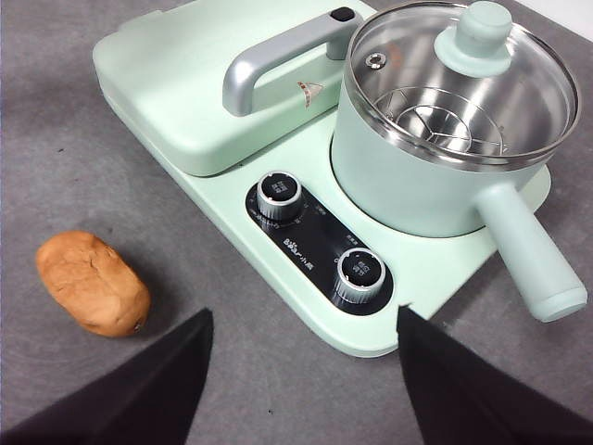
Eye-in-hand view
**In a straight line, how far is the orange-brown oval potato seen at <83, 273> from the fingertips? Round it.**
23 centimeters

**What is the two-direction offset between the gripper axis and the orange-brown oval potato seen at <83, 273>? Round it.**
15 centimeters left / 7 centimeters down

